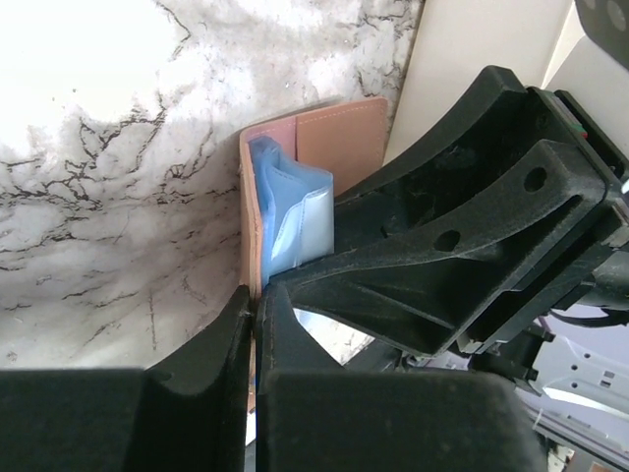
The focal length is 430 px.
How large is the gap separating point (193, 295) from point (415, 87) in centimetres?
18.9

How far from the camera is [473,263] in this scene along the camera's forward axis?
0.543 feet

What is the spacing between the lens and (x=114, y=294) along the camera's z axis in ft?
0.497

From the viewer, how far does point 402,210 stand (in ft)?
0.631

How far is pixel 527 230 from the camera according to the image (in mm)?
144

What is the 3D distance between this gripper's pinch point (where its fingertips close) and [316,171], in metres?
0.051

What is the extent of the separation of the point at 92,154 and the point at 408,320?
0.141 meters

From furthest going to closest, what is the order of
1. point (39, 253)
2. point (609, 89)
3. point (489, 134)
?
point (489, 134)
point (609, 89)
point (39, 253)

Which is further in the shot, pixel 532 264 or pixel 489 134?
pixel 489 134

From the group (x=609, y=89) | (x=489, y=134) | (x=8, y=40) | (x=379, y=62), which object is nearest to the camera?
(x=8, y=40)

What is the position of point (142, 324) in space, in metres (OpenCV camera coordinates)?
(-0.071, 0.036, 0.169)

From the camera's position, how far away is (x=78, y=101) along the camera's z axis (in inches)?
4.61

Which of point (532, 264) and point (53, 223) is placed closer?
point (53, 223)

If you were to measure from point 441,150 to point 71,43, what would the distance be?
0.134 meters

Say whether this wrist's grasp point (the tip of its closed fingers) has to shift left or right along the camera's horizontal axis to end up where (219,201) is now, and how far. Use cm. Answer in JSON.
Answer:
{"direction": "left", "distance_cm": 2.1}

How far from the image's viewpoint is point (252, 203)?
13.9 cm

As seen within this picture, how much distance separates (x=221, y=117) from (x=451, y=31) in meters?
0.161

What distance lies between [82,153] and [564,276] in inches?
6.45

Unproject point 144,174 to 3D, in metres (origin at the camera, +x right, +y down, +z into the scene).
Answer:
(-0.059, -0.022, 0.144)

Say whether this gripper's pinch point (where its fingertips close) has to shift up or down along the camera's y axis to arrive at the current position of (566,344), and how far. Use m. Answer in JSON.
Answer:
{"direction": "down", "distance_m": 0.098}

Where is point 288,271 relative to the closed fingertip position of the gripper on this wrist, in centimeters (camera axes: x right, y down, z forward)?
(1.0, -0.7, 1.4)

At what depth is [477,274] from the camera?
0.540 ft

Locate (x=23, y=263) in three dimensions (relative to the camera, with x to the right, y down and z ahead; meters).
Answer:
(-0.087, 0.008, 0.119)

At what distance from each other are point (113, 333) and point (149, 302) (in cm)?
1.8

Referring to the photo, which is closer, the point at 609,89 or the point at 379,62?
the point at 609,89

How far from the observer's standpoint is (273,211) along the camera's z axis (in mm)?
145

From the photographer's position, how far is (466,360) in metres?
0.591
